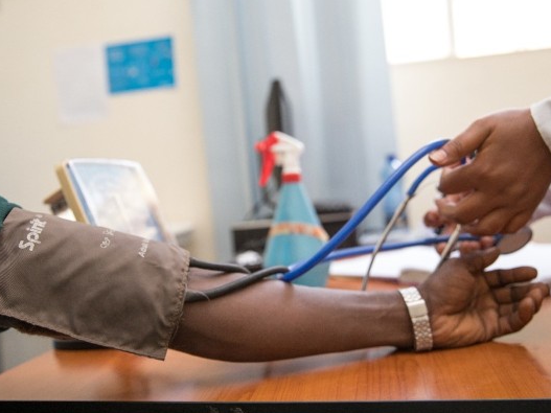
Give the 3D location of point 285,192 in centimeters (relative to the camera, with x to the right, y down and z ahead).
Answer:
(2, -2, 99)

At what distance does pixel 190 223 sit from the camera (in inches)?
82.9

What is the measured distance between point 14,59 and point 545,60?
1.91 m

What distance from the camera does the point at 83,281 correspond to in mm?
512

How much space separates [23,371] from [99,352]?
3.9 inches

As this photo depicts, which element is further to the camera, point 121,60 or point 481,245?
point 121,60

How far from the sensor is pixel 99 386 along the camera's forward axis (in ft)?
1.87

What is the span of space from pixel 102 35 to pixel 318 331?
1872 millimetres

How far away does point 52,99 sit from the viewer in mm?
2220

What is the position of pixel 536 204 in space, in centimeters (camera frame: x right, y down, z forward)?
(31, 0, 69)

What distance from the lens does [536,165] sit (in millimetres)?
656

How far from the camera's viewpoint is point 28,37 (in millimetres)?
2219

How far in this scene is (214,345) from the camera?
1.84ft

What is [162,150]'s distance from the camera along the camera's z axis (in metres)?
2.13

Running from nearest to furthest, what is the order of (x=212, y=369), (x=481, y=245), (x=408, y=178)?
(x=212, y=369), (x=481, y=245), (x=408, y=178)

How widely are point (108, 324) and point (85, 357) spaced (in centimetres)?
23

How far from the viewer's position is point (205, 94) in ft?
6.51

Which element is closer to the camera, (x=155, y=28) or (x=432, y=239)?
(x=432, y=239)

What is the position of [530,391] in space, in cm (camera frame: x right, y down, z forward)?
(19, 14, 44)

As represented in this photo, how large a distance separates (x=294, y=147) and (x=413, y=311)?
0.46 m

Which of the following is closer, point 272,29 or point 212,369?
point 212,369

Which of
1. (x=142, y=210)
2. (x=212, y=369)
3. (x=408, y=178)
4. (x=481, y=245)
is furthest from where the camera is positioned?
(x=408, y=178)

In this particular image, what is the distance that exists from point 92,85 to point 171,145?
388mm
